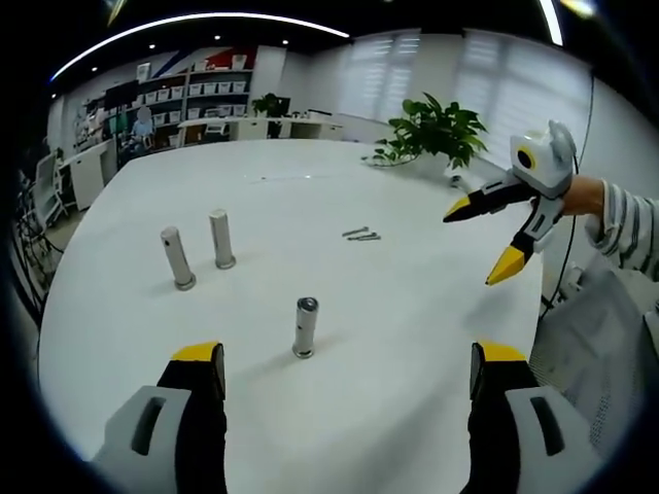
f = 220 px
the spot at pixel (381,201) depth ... 19 in
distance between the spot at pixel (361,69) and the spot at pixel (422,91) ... 58 in
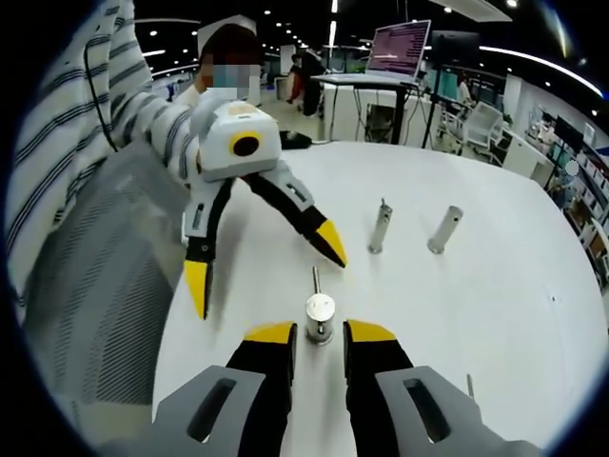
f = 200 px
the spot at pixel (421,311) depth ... 7 in
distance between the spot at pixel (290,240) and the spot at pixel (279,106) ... 191 in
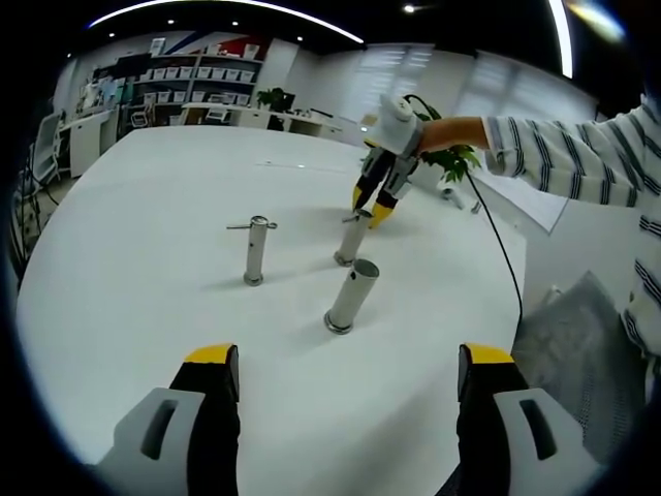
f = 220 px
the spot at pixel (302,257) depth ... 9 in
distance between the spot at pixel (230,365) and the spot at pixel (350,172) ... 25 in
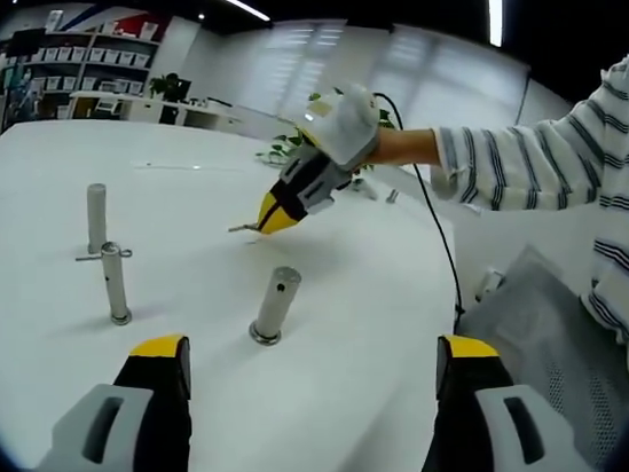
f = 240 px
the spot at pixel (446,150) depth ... 10 in
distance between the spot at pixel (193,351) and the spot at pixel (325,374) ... 4 in
